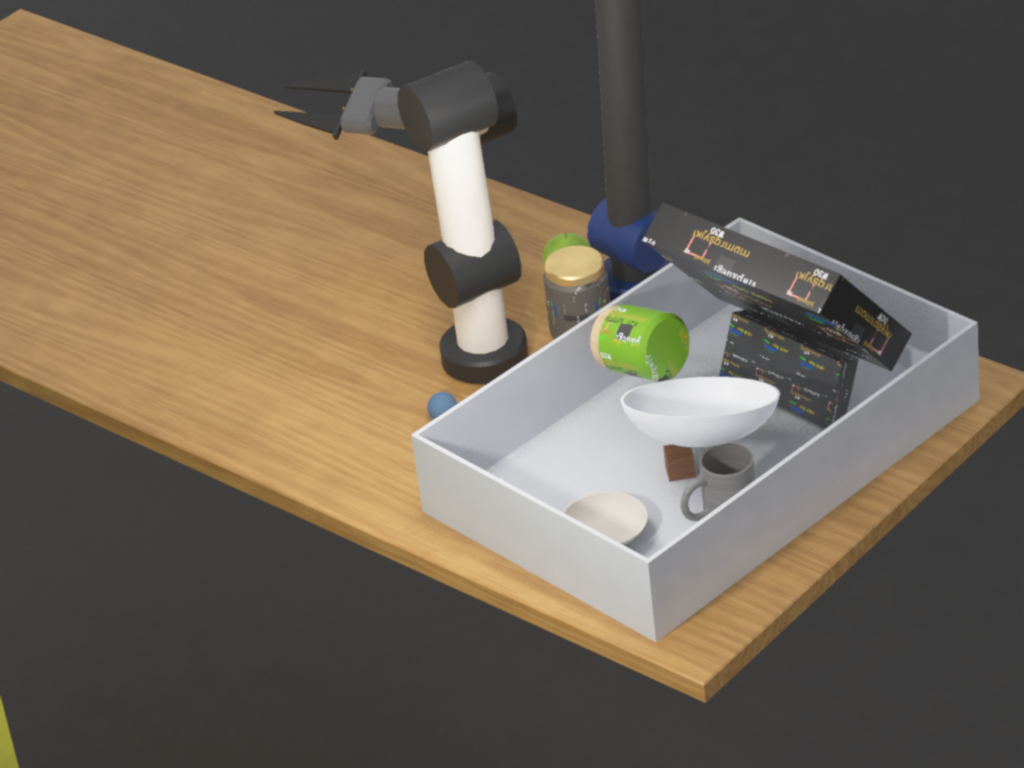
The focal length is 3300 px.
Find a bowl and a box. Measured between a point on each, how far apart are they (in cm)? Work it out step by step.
Bowl: at (700, 409), depth ≈ 411.8 cm
Box: at (778, 286), depth ≈ 399.8 cm
Offset in the image plane ≈ 17.3 cm
Depth offset = 411.8 − 399.8 = 12.0 cm
Total distance = √(offset in the image plane² + depth offset²) = √(17.3² + 12.0²) = 21.1 cm
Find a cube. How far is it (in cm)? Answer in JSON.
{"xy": [679, 462], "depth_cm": 409.7}
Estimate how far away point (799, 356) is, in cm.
416.0
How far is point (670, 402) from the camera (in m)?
4.119
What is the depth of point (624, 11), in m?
4.194
